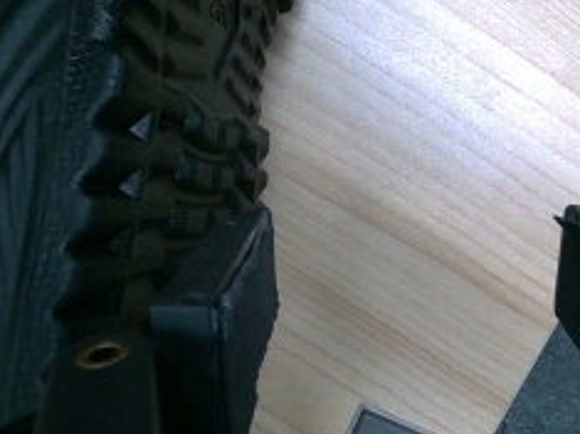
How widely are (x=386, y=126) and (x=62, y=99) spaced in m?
0.108

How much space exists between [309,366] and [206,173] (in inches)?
3.18

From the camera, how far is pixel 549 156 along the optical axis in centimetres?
17.0

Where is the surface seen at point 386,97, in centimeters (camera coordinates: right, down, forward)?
(3.2, -3.9, 17.2)

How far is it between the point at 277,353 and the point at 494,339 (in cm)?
7.0

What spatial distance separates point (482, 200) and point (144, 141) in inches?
4.57

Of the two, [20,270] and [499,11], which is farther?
[499,11]

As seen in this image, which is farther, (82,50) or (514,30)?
(514,30)

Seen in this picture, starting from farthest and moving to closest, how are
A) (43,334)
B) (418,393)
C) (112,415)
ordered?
(418,393)
(43,334)
(112,415)

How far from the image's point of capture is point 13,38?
3.50 inches

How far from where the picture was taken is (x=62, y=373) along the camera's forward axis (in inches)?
2.58

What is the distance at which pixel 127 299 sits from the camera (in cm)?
9.5

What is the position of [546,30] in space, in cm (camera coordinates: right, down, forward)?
(8.8, -6.4, 17.2)

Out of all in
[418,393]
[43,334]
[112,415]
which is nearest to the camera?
[112,415]

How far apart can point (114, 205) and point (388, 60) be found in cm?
11.5

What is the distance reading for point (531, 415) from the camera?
2.631 feet

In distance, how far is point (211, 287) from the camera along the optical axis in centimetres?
7.3

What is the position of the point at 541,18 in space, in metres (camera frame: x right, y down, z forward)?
(0.086, -0.069, 0.172)

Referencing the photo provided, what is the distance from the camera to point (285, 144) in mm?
173

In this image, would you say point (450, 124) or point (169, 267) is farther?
point (450, 124)

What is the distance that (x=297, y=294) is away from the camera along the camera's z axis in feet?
0.559

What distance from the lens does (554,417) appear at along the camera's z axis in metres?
0.800

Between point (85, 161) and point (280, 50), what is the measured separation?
10.5 centimetres
